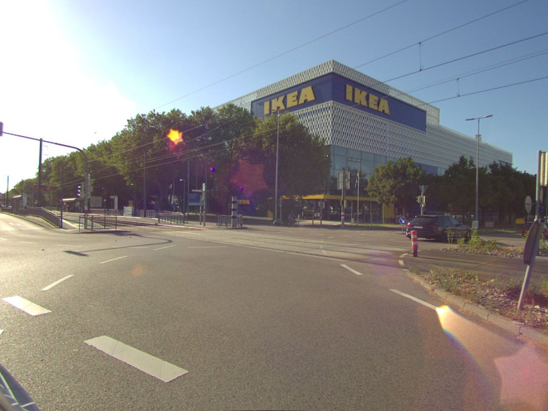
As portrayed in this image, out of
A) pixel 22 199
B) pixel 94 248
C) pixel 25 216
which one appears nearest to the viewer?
pixel 94 248

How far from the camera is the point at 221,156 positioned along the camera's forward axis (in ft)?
184

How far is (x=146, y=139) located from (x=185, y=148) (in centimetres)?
841

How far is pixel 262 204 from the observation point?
173 feet

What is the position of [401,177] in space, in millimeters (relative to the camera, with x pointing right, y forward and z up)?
(20383, 54551, 4299)

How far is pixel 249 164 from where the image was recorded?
58.8m

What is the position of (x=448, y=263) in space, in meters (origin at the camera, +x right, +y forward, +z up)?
(5.02, 9.88, -1.61)

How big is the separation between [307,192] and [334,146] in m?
21.7

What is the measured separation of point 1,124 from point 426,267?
80.7 feet

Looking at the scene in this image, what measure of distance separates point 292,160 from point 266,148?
440 cm

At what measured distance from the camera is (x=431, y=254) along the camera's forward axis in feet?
38.2

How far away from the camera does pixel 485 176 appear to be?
227 feet

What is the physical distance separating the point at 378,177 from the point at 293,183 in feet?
48.7

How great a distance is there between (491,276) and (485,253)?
4.91 meters

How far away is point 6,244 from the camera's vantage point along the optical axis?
50.4ft

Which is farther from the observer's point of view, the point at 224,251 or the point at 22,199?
the point at 22,199

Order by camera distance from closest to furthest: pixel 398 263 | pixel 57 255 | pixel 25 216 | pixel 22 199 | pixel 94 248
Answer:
pixel 398 263, pixel 57 255, pixel 94 248, pixel 25 216, pixel 22 199

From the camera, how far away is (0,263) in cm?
974

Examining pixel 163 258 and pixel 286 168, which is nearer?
pixel 163 258

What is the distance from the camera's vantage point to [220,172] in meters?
56.9

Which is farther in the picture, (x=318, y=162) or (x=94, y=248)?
(x=318, y=162)

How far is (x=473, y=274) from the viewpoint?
8063 mm

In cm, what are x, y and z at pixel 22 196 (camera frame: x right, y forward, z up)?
(-3537, 4767, 119)
